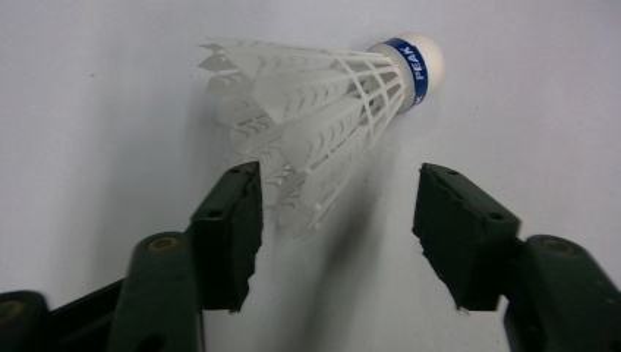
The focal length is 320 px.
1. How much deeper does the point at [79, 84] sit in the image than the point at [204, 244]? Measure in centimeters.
6
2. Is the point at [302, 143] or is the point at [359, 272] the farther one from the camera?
point at [359, 272]
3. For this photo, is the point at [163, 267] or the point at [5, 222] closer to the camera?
point at [163, 267]
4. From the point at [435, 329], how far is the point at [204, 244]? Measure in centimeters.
11
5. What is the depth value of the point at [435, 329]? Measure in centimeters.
13
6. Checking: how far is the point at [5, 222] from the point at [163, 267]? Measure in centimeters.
11
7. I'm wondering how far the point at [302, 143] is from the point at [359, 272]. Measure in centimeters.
8
